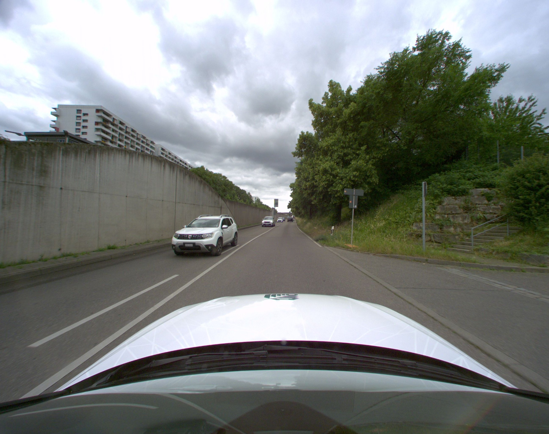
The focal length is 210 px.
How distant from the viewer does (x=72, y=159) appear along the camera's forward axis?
6.96 metres

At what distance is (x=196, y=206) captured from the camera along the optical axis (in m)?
15.8

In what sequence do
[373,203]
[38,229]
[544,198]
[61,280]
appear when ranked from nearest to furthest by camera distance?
[61,280]
[38,229]
[544,198]
[373,203]

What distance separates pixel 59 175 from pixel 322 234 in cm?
1364

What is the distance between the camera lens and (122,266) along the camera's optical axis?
628 cm

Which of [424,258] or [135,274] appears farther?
[424,258]

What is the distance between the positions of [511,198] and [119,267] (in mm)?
14332

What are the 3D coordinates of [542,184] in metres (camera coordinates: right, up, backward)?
(9.55, 1.11, -7.44)

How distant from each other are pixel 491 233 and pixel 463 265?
471 cm

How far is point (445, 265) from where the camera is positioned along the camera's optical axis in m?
6.66

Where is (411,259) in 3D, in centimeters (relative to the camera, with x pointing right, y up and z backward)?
(485, -155, -746)

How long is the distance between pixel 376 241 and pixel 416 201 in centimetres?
534

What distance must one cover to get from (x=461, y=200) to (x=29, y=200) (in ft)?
58.5

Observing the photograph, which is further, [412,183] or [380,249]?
[412,183]

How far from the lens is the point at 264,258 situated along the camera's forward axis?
774 centimetres

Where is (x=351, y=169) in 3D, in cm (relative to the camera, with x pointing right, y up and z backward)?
(510, 321, -1436)

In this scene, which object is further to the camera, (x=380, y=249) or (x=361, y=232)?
(x=361, y=232)

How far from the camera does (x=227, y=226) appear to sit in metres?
9.45

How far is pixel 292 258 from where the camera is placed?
7532 mm

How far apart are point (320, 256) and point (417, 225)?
6634 millimetres

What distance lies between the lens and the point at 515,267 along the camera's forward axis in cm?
626

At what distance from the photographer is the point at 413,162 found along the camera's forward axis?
1530 centimetres

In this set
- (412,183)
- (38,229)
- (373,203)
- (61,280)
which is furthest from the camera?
(373,203)
